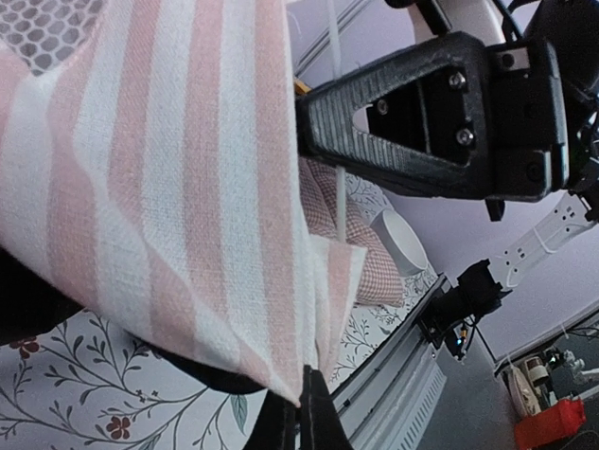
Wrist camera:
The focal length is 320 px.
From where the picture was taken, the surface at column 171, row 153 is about 6.2 cm away.
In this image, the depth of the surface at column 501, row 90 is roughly 10.3 cm.
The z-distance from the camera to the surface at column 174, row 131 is 6.3 cm.
